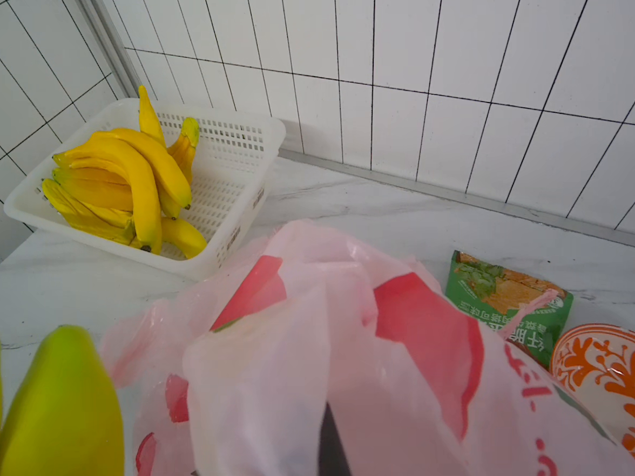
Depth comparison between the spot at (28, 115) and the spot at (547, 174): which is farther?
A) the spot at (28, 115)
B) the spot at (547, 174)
A
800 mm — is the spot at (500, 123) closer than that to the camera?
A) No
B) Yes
B
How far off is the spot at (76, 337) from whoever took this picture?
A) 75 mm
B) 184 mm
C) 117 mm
C
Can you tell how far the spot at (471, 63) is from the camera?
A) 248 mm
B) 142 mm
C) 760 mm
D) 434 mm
D
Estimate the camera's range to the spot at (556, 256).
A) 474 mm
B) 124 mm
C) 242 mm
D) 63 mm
A
